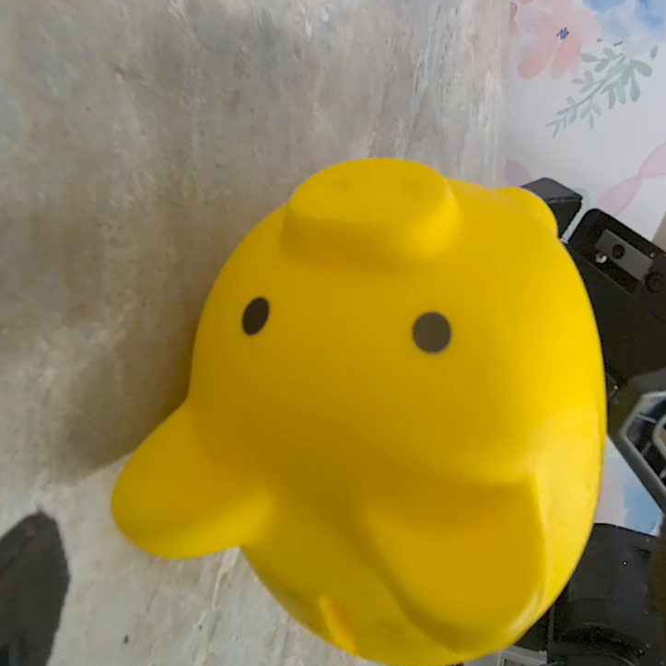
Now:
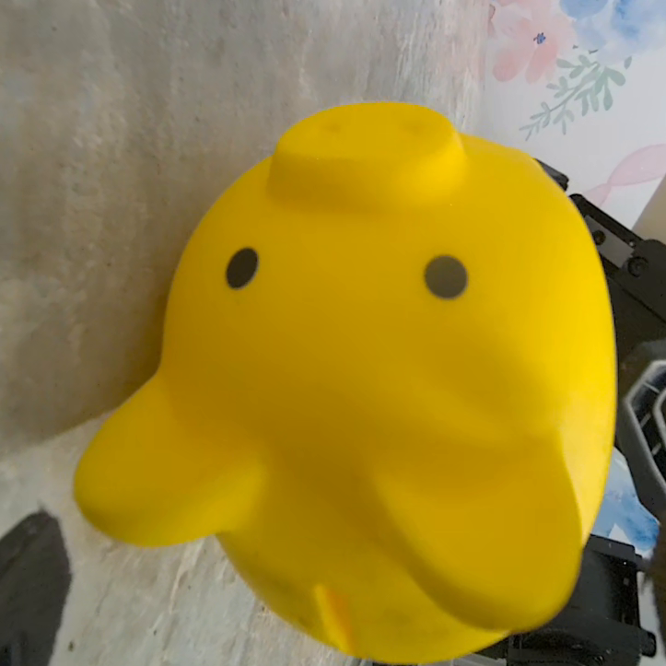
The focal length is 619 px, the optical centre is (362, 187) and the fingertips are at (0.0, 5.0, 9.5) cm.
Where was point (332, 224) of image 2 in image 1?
[334, 280]
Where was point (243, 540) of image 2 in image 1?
[260, 553]
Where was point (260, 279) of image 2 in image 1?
[270, 328]
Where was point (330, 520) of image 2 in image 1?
[330, 542]
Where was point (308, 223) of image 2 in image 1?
[314, 277]
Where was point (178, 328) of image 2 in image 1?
[202, 367]
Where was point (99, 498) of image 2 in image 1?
[133, 515]
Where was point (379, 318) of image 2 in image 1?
[373, 369]
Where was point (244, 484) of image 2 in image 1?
[257, 508]
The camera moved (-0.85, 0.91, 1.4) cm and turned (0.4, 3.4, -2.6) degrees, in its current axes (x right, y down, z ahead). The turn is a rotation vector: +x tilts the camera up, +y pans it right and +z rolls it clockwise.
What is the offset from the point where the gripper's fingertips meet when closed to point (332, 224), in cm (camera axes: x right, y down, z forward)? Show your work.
Match in image 1: (334, 280)
Lens distortion: small, but non-square pixels can throw off triangulation
Estimated depth ≈ 10.6 cm
Right of the camera = (x - centre x) · depth / focal length = (332 - 362) · 10.6 / 619 = -0.5 cm
Down from the camera = (y - centre y) · depth / focal length = (224 - 187) · 10.6 / 619 = 0.6 cm
Offset = (right, down, depth) - fingertips = (-0.5, 0.6, 10.6) - (0.0, 5.0, 9.5) = (-0.5, -4.4, 1.1) cm
Between the fingers? no
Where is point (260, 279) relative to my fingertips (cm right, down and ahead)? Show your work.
Match in image 1: (270, 328)
Lens distortion: small, but non-square pixels can throw off triangulation
Estimated depth ≈ 10.4 cm
Right of the camera = (x - centre x) · depth / focal length = (260 - 362) · 10.4 / 619 = -1.7 cm
Down from the camera = (y - centre y) · depth / focal length = (279 - 187) · 10.4 / 619 = 1.5 cm
Offset = (right, down, depth) - fingertips = (-1.7, 1.5, 10.4) - (0.0, 5.0, 9.5) = (-1.7, -3.5, 0.9) cm
Between the fingers? no
